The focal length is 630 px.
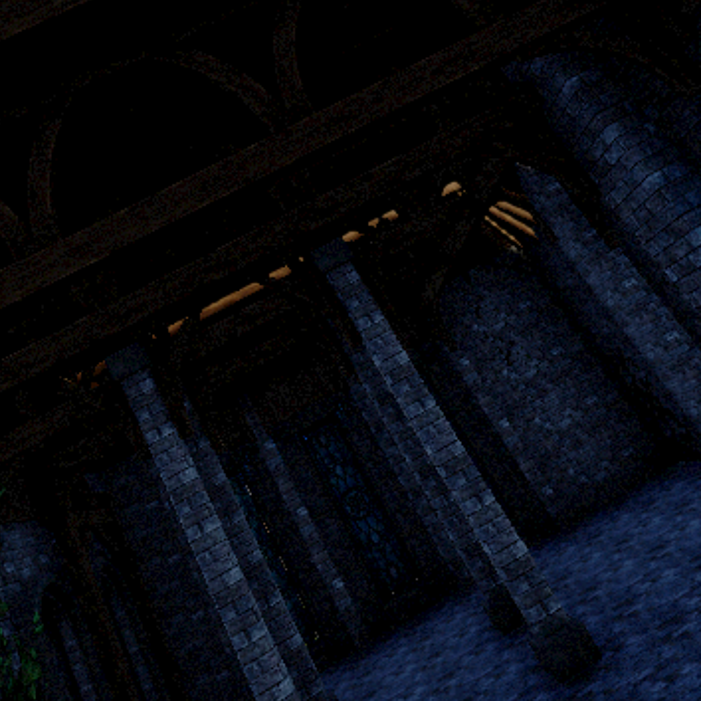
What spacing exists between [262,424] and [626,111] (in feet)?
42.4

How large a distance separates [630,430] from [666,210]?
12.2 meters

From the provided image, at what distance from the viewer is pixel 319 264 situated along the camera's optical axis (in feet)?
36.3

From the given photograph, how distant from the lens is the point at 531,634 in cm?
1058

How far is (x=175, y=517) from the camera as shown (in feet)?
58.1

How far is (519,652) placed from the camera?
38.8 ft

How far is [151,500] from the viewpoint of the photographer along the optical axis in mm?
17821

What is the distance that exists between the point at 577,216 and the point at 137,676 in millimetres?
14994

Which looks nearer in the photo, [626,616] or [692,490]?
[626,616]

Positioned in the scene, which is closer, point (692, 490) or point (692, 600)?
point (692, 600)

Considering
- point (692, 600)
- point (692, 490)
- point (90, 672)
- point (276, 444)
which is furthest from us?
point (276, 444)

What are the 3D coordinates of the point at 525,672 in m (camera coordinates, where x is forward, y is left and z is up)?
(10.95, -2.55, -4.77)

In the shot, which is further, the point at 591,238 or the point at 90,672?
the point at 591,238

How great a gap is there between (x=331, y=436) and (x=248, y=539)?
602 cm

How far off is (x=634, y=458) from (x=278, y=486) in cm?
958

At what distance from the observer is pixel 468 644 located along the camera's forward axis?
13575 millimetres

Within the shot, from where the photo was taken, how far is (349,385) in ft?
61.0

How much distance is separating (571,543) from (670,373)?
4622 mm

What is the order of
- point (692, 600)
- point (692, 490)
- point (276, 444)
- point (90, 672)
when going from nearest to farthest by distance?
point (692, 600), point (90, 672), point (692, 490), point (276, 444)

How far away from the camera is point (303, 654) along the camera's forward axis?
503 inches

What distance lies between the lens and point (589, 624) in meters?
11.4

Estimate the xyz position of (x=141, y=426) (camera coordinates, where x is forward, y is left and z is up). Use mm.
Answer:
(10443, 3508, -1200)

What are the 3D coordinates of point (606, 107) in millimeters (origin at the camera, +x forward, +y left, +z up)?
(7828, -3101, 3027)
